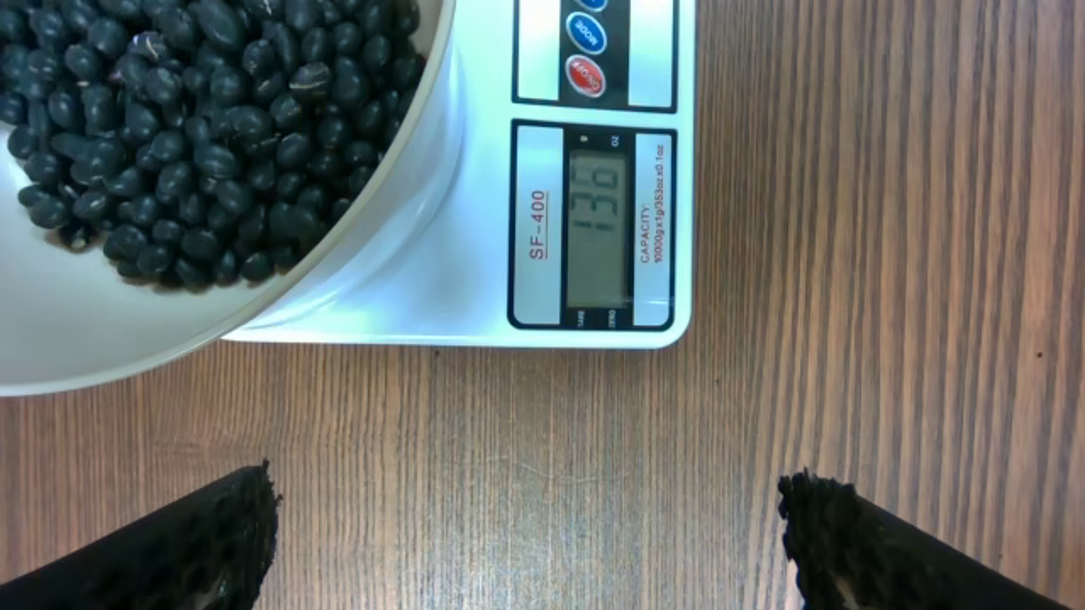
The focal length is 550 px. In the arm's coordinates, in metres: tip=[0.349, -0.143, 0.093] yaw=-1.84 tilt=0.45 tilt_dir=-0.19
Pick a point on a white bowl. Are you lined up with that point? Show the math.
White bowl: at (92, 327)
Going straight down, the gripper lands at: (551, 398)
Gap right in the picture ≈ -0.109 m
Gap up in the picture ≈ 0.027 m
Picture right, in the arm's axes = (cos(yaw), sin(yaw)) = (cos(-1.84), sin(-1.84)) = (-0.266, -0.964)
Picture up, in the arm's axes = (-sin(yaw), cos(yaw)) = (0.964, -0.266)
Move = gap right * picture right + gap up * picture up = -0.109 * (-0.266, -0.964) + 0.027 * (0.964, -0.266) = (0.055, 0.098) m
Target = tip + move = (0.349, -0.143) + (0.055, 0.098) = (0.404, -0.045) m
Length of the move = sqrt(0.055^2 + 0.098^2) = 0.112 m
Lined up (within 0.02 m)? 0.112 >= 0.02, so no
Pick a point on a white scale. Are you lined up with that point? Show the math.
White scale: at (548, 261)
Going straight down, the gripper lands at: (551, 398)
Gap right in the picture ≈ -0.001 m
Gap up in the picture ≈ 0.048 m
Picture right, in the arm's axes = (cos(yaw), sin(yaw)) = (cos(-1.84), sin(-1.84)) = (-0.266, -0.964)
Picture up, in the arm's axes = (-sin(yaw), cos(yaw)) = (0.964, -0.266)
Move = gap right * picture right + gap up * picture up = -0.001 * (-0.266, -0.964) + 0.048 * (0.964, -0.266) = (0.047, -0.012) m
Target = tip + move = (0.349, -0.143) + (0.047, -0.012) = (0.396, -0.155) m
Length of the move = sqrt(0.047^2 + (-0.012)^2) = 0.049 m
Lined up (within 0.02 m)? 0.049 >= 0.02, so no
